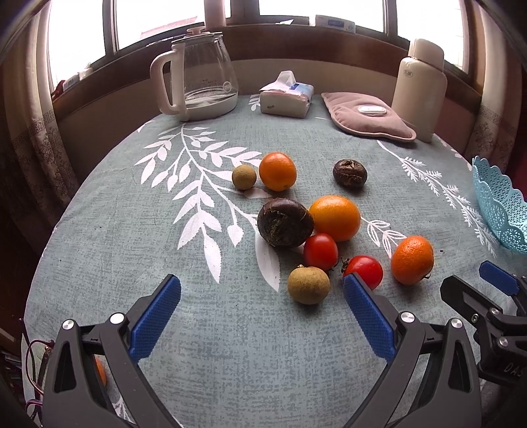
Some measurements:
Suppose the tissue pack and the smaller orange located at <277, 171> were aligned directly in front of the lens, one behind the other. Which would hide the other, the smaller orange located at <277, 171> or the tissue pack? the smaller orange
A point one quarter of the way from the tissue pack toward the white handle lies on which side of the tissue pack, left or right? left
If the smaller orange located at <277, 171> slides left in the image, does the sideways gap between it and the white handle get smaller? yes
